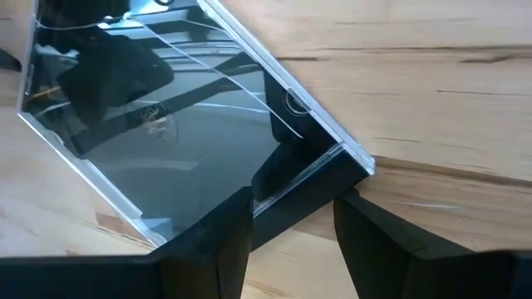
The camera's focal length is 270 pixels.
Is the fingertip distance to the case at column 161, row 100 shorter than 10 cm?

Yes.

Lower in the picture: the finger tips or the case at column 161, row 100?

The finger tips.

